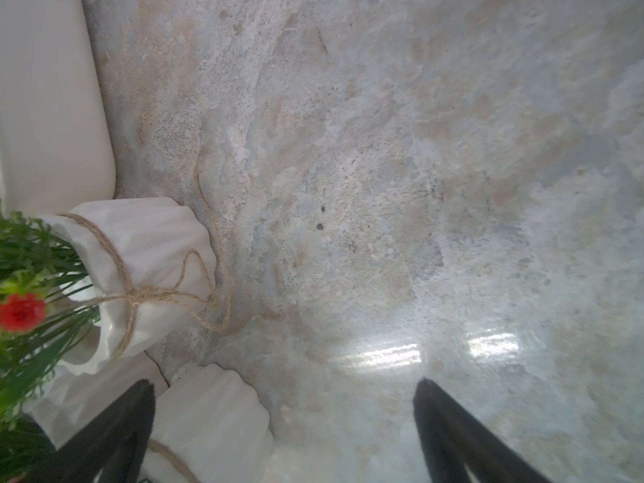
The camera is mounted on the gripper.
### In this picture, the twine-tied pot located at <151, 266> is left of the gripper or right?
(A) right
(B) left
B

### How far past the fingertips, in the pointing direction, is the twine-tied pot located at <151, 266>?
(A) 15.5 cm
(B) 7.3 cm
B

